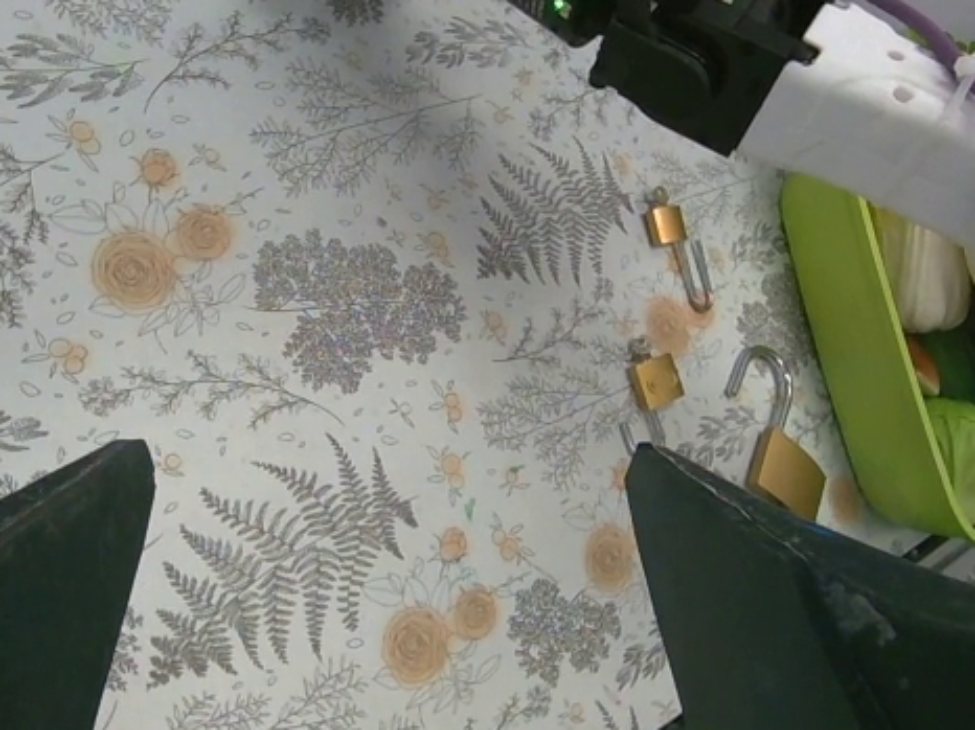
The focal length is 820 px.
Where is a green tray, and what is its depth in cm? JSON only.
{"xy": [829, 229], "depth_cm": 62.0}
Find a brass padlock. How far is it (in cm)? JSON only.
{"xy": [783, 471], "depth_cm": 59.2}
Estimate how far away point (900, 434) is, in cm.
59.6
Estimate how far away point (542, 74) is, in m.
0.562
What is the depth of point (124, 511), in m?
0.136
